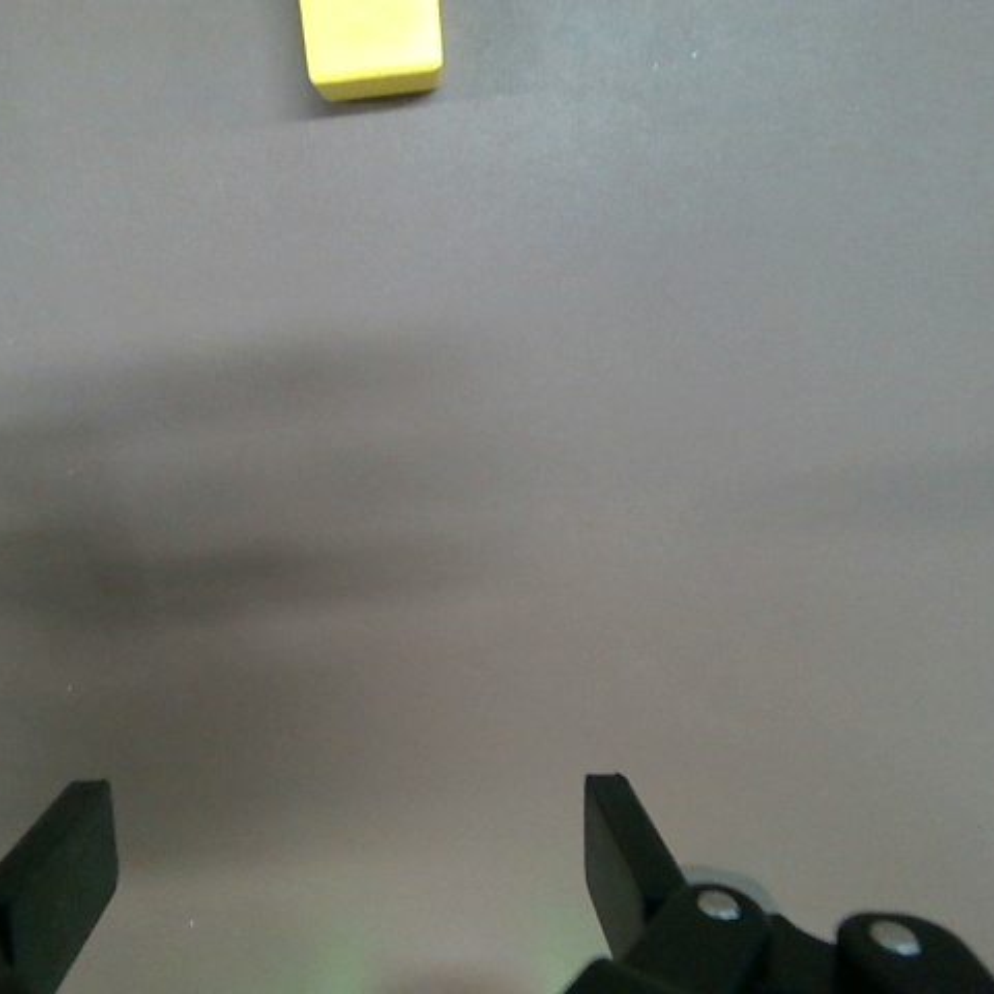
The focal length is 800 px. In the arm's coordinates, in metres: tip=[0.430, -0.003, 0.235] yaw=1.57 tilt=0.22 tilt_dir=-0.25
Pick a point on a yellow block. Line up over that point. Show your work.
Yellow block: at (367, 46)
Going straight down, the gripper lands at: (400, 466)
Gap right in the image ≈ -0.007 m
Gap up in the image ≈ 0.174 m
Image right, in the arm's axes = (cos(yaw), sin(yaw)) = (cos(1.57), sin(1.57)) = (0.001, 1.000)
Image up, in the arm's axes = (-sin(yaw), cos(yaw)) = (-1.000, 0.001)
Move = gap right × image right + gap up × image up = -0.007 × (0.001, 1.000) + 0.174 × (-1.000, 0.001) = (-0.174, -0.007) m
Goal = tip + move = (0.430, -0.003) + (-0.174, -0.007) = (0.256, -0.010) m
Length of the move = √((-0.174)² + (-0.007)²) = 0.174 m
Lined up before moving (within 0.02 m)? 0.174 ≥ 0.02, so no
